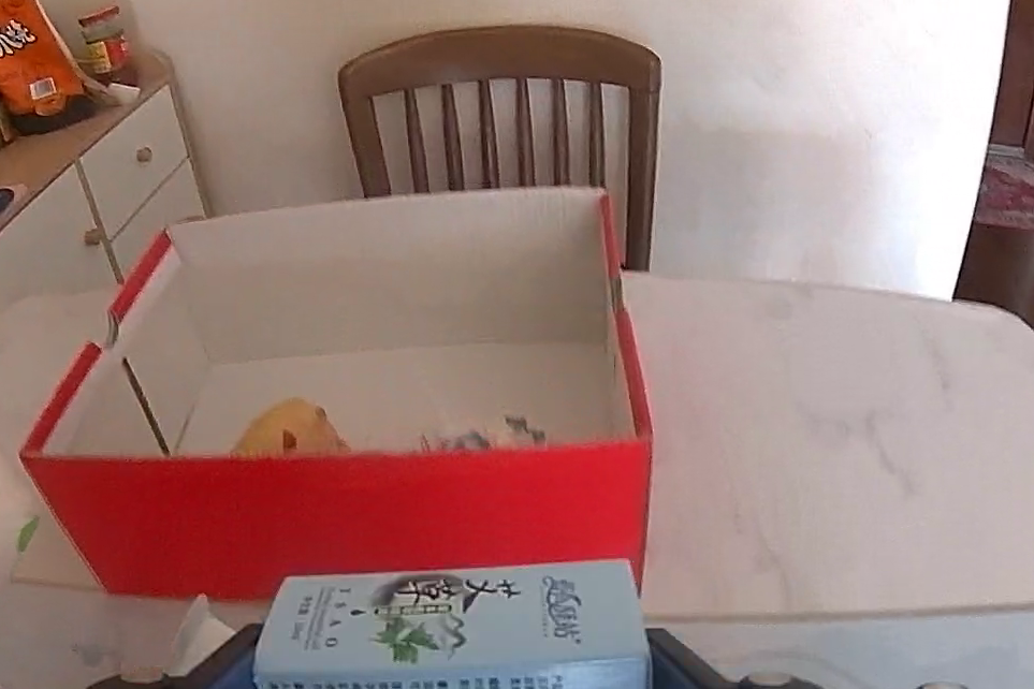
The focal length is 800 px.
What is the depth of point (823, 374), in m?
0.470
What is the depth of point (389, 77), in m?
1.034
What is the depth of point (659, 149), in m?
1.119
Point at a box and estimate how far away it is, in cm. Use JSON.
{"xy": [456, 668], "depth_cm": 12.0}
